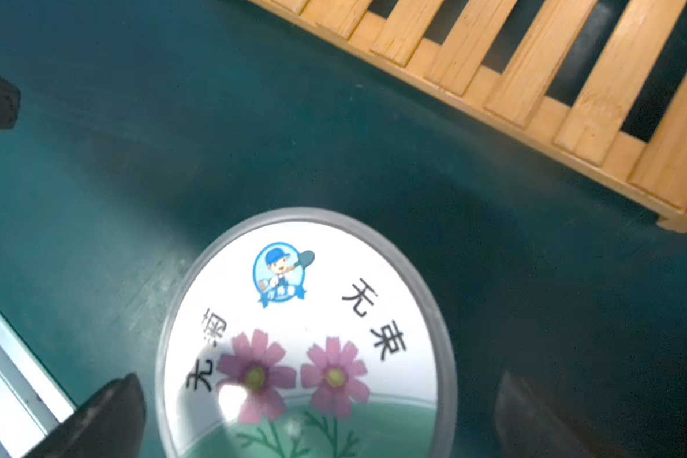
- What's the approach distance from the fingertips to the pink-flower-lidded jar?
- 0.007 m
